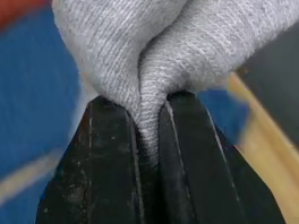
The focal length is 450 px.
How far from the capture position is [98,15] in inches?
3.19

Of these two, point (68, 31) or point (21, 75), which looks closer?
point (68, 31)

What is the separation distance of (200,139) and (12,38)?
0.229 meters

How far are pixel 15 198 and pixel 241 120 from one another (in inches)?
5.44

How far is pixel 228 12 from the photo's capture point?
9.4 cm

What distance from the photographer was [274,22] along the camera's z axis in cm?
10.0

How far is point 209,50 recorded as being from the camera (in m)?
0.093

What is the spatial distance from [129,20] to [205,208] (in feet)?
0.118

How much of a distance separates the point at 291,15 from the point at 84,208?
0.066 m

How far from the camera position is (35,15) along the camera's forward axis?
0.924 feet

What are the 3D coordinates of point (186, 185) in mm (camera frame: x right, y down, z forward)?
(5, 11, 68)

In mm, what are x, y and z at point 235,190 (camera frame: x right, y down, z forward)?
(13, 11, 69)

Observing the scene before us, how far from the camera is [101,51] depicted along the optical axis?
0.271ft

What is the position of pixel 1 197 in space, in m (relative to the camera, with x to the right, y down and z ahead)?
(-0.087, 0.050, 0.262)

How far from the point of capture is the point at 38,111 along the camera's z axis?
26.7 centimetres

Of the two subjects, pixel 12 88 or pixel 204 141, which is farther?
pixel 12 88

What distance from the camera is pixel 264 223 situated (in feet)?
0.218

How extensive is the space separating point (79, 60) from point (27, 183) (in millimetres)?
188

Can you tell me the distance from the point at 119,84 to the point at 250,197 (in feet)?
0.100

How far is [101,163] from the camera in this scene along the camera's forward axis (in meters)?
0.070
